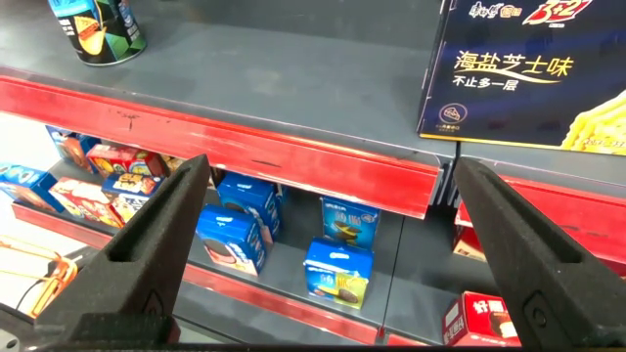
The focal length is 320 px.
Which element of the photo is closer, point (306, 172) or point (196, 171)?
point (196, 171)

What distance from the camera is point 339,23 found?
34.2 cm

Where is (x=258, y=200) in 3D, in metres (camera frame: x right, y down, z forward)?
(-0.087, 0.042, 0.523)

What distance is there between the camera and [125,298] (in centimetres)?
6.4

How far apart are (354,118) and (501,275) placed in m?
0.174

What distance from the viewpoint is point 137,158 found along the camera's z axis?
1.860 feet

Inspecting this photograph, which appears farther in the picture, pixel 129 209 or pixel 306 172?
pixel 129 209

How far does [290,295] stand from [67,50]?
0.464 metres

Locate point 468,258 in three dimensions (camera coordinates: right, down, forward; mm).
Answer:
(282, 152, 581)

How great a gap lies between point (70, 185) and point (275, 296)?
438 mm

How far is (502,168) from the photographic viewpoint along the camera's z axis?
0.212 metres

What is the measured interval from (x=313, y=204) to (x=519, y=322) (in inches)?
22.61

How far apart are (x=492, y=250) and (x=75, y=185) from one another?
0.709 m

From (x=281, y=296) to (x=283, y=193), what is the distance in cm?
18.5

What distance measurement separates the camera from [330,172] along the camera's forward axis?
9.47 inches

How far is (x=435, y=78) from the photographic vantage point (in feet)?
0.636

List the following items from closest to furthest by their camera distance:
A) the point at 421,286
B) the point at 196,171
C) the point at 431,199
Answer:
the point at 196,171, the point at 431,199, the point at 421,286

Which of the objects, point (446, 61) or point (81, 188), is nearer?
point (446, 61)

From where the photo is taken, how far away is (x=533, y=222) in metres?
0.087

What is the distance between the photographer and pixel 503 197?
9.7 cm

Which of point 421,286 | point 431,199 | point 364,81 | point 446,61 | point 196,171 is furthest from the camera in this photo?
point 421,286

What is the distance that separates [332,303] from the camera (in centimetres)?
54.3

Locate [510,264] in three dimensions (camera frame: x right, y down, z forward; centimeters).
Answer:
(5.4, 2.5, 8.8)
